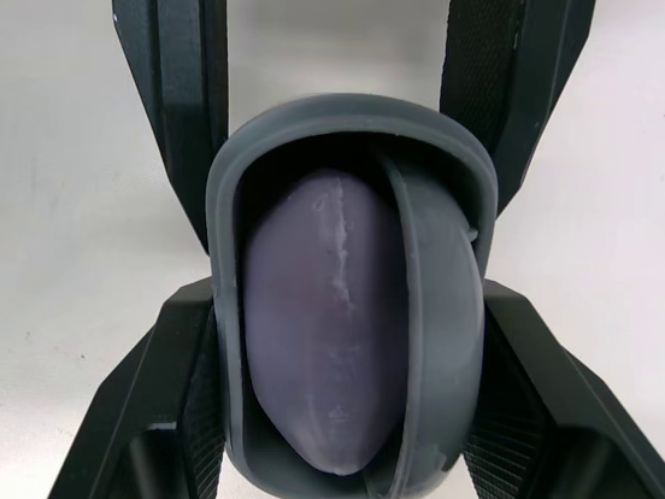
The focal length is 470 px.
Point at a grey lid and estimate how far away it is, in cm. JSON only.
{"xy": [447, 222], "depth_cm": 6.2}
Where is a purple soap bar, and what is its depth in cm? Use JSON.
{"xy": [327, 297], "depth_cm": 5.7}
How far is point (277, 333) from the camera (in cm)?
6.2
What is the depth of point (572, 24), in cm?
7.3
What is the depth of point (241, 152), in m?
0.065
